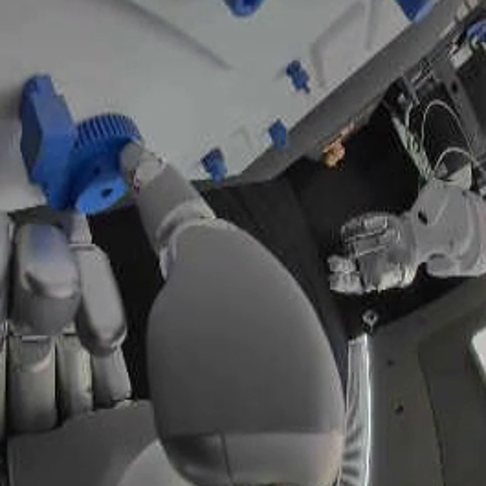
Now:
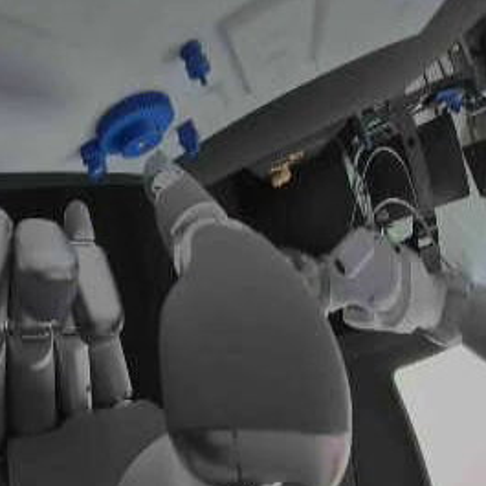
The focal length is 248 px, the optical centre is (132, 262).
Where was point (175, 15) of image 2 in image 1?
[290, 46]
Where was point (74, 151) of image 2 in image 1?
[198, 160]
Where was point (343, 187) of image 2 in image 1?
[399, 151]
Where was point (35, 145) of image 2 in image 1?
[175, 158]
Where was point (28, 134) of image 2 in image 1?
[175, 149]
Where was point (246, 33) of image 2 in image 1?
[329, 47]
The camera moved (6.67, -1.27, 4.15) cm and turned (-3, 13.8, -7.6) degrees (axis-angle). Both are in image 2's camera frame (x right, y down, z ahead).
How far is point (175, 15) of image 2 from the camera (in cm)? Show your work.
Match in image 1: (290, 46)
Lens distortion: too large to triangulate
Depth ≈ 9.5 cm
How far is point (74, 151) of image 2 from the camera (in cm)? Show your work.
Match in image 1: (198, 160)
Lens distortion: too large to triangulate
Depth ≈ 19.4 cm
